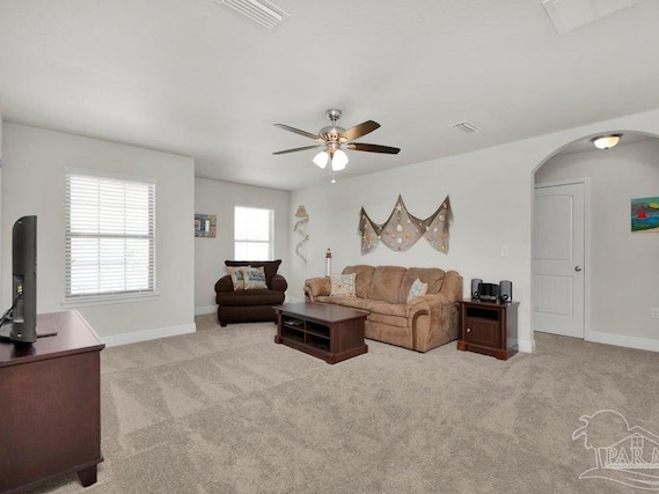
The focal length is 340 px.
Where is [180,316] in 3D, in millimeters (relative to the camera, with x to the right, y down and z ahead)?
(-2071, 968, 4758)

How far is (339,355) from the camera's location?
3506 mm

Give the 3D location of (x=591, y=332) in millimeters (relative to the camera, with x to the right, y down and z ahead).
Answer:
(3406, 1114, 4256)

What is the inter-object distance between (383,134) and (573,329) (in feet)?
11.9

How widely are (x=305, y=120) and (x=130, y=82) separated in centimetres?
146

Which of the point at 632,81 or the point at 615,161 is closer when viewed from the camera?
the point at 632,81

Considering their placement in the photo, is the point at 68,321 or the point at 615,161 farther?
the point at 615,161

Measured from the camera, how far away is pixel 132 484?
1.73m

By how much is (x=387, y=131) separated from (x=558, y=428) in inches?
118

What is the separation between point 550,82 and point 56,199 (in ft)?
16.3

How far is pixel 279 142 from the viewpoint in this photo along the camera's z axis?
411 centimetres

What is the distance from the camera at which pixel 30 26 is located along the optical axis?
202cm

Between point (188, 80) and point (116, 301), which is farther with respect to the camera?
point (116, 301)

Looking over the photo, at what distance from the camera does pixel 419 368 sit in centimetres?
330

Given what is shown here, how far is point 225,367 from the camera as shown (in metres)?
3.36

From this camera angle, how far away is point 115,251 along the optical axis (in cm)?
427

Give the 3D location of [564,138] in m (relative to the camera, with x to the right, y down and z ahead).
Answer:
(2.54, -1.17, 3.54)

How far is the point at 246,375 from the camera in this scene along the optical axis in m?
3.15

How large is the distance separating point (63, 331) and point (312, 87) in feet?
7.75

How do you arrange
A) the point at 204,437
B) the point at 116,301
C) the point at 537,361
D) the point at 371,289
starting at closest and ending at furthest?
the point at 204,437
the point at 537,361
the point at 116,301
the point at 371,289

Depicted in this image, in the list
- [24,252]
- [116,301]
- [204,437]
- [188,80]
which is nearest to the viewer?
[24,252]

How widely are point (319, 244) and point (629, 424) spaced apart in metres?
5.22

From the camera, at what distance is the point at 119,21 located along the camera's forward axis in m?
1.95
